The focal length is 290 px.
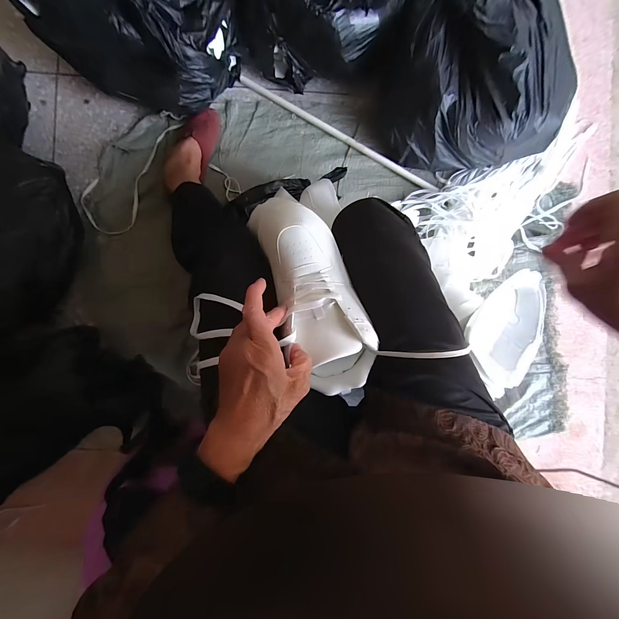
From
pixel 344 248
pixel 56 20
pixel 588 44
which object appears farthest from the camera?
pixel 588 44

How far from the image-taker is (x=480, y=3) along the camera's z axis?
0.540 meters

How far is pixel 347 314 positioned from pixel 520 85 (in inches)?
24.42

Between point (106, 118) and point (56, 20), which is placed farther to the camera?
point (106, 118)

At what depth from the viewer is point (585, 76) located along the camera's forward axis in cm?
80.4

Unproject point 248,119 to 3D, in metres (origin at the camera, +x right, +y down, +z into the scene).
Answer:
(-0.162, -0.508, 0.785)

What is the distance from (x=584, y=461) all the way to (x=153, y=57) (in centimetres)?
143.7

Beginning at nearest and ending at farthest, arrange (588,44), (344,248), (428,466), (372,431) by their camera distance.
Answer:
(428,466) → (372,431) → (344,248) → (588,44)

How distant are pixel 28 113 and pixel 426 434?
1227mm

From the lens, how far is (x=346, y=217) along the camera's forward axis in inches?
16.87

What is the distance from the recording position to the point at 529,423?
2.682 ft

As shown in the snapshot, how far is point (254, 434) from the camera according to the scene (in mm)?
266

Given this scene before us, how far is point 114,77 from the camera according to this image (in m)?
0.651

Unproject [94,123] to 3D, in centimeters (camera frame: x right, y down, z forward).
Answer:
(-59.4, -51.1, 80.8)

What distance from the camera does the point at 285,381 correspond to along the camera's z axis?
27.3 cm

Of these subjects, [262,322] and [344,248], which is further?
[344,248]

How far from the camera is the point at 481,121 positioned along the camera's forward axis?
613 mm

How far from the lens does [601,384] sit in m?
0.814

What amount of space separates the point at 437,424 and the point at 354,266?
0.735ft

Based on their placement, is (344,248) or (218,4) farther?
(218,4)

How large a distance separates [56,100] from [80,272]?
49.4cm

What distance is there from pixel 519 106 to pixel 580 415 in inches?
31.89

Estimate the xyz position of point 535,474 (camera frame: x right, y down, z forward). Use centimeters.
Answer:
(26.8, 19.6, 34.9)
